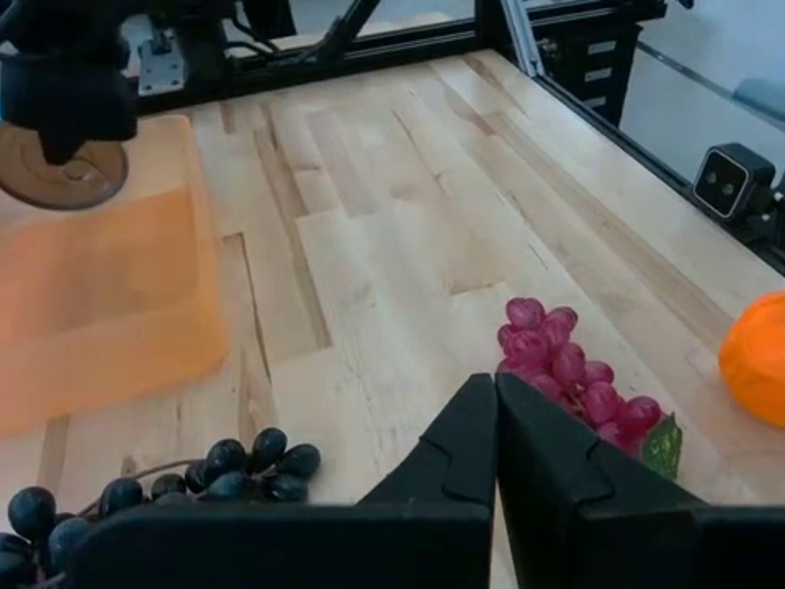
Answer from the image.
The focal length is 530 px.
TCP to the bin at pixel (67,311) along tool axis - 26 cm.
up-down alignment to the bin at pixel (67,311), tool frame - Down 8 cm.
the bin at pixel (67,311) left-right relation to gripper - Left.
